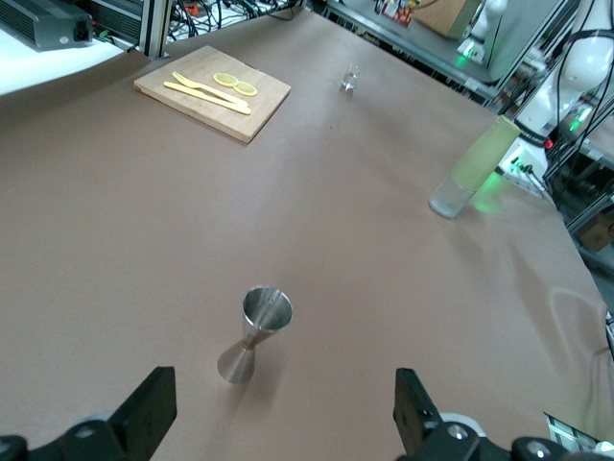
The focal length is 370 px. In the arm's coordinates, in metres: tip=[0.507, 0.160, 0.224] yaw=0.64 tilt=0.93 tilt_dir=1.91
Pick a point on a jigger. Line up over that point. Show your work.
Jigger: at (255, 335)
Going straight down, the gripper lands: below the image
Error right in the image ≈ 0.014 m
Error up in the image ≈ 0.098 m
Image right, in the arm's axes = (cos(yaw), sin(yaw)) = (cos(0.64), sin(0.64)) = (0.802, 0.597)
Image up, in the arm's axes = (-sin(yaw), cos(yaw)) = (-0.597, 0.802)
Move = error right × image right + error up × image up = 0.014 × (0.802, 0.597) + 0.098 × (-0.597, 0.802) = (-0.047, 0.087) m
New position = tip + move = (0.507, 0.160) + (-0.047, 0.087) = (0.460, 0.247) m
Length of the move = √((-0.047)² + 0.087²) = 0.099 m
Already lined up (within 0.02 m)? 0.099 ≥ 0.02, so no
